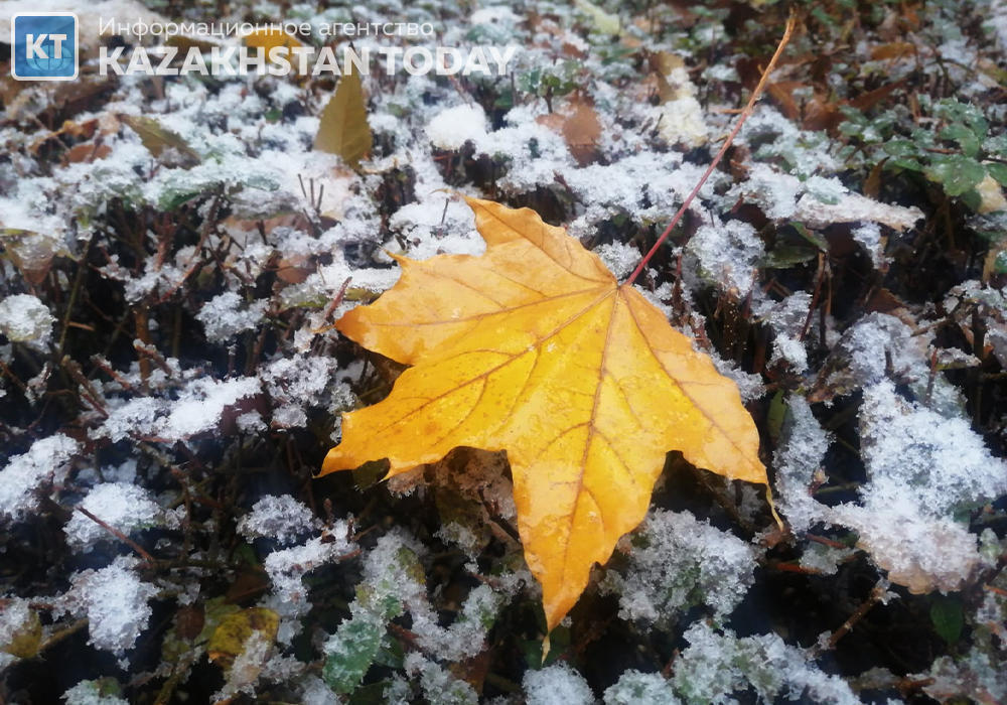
the maple leaf stem at (x=722, y=149) z-depth - 253mm.
the maple leaf stem at (x=722, y=149) span across - 2mm.
the yellow maple leaf at (x=543, y=389) distance from lens - 207mm.
